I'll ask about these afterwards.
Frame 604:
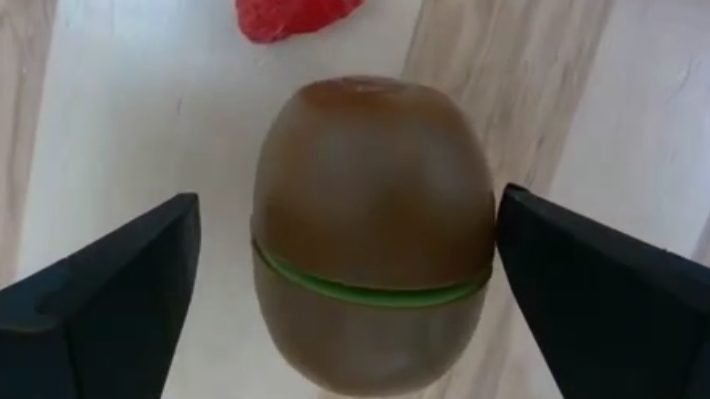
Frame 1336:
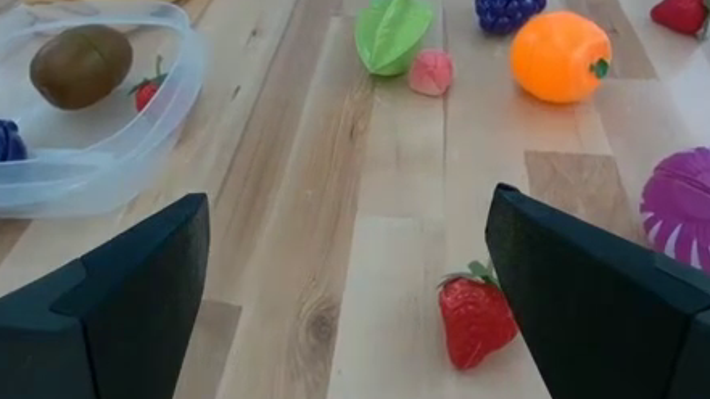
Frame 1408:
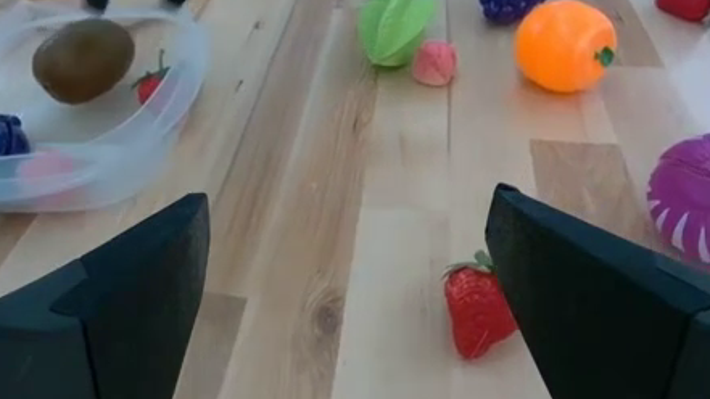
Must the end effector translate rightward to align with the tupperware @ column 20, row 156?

no

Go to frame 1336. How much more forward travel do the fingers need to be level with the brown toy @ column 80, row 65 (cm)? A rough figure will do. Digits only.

22

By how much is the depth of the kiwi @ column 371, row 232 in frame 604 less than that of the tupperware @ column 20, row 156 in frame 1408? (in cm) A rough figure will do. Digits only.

15

